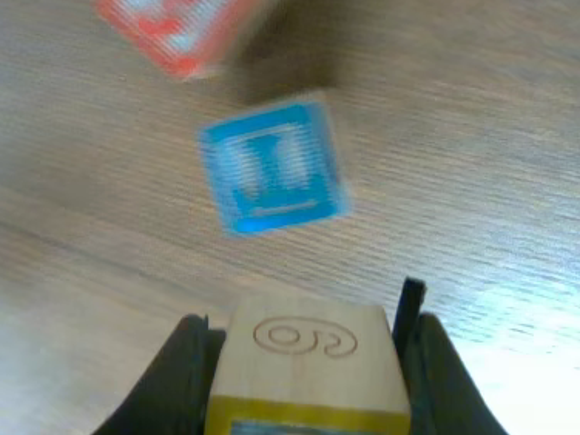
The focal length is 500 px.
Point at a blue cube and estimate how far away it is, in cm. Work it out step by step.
Position in the image: (272, 162)
Opposite edges: (209, 180), (335, 155)
Size in the image = sqrt((335 - 209)**2 + (180 - 155)**2) = 128 px
Actual size ~ 3.3 cm
Depth = focal length * actual size / size in the image = 500 * 3.3 / 128 = 12.9 cm
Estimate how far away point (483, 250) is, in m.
0.15
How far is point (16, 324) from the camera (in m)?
0.21
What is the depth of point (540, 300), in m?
0.15
